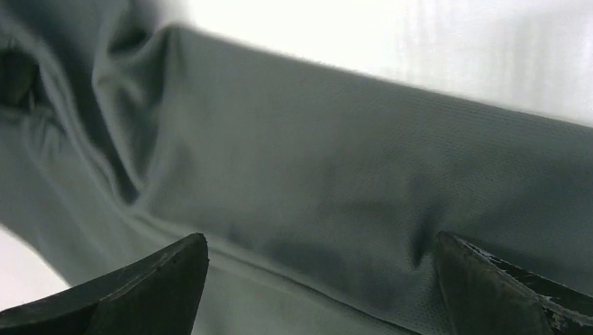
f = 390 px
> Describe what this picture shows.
A close view of dark grey-green fabric with folds and creases lies on a pale surface, with two black gripper fingers at the bottom edge.
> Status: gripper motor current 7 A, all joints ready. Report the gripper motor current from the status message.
7 A
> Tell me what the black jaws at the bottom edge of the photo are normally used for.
They are normally used for gripping and picking things up.
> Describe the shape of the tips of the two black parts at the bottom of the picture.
The tips are rounded.
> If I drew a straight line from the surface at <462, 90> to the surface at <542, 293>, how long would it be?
0.075 metres
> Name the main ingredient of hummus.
Chickpeas
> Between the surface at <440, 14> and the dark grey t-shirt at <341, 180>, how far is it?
0.071 metres
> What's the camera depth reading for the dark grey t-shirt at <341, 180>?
0.158 metres
